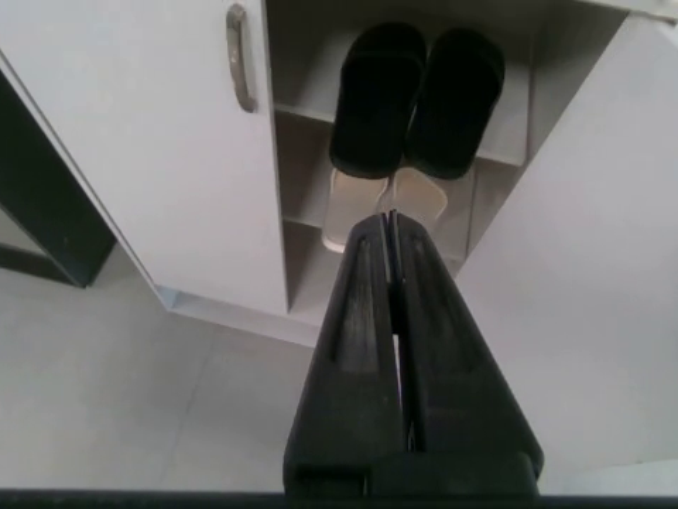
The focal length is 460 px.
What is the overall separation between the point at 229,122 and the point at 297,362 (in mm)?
725

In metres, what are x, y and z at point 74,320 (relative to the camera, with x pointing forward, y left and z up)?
(1.119, 0.632, -0.157)

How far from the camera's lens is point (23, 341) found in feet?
3.60

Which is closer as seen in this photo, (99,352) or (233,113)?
(233,113)

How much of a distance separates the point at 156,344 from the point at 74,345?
7.41 inches

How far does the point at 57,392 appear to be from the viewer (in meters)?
1.04

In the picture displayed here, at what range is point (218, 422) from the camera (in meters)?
1.02

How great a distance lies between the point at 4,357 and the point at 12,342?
1.33 inches

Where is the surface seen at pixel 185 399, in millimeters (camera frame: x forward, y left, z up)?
(1044, 343, -325)

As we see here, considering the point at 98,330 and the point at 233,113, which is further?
the point at 98,330

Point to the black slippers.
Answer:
[372,98]

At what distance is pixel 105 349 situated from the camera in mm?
1092

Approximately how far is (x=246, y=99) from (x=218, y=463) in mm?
827

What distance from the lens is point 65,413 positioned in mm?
1025

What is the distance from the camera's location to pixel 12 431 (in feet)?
3.30

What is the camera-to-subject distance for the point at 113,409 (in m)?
1.03

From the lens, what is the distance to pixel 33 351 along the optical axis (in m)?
1.09
